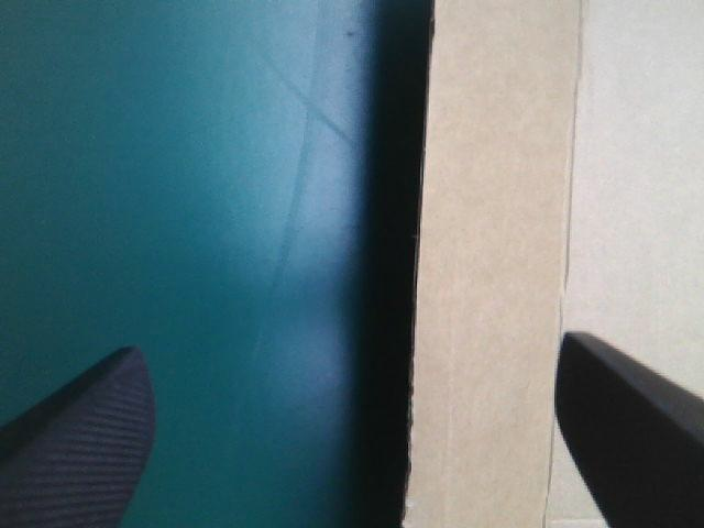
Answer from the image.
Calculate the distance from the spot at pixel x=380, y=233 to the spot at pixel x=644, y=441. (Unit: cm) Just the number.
14
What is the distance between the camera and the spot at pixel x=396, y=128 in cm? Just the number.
22
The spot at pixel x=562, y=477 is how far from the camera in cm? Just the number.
24
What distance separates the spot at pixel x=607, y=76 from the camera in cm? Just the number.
24
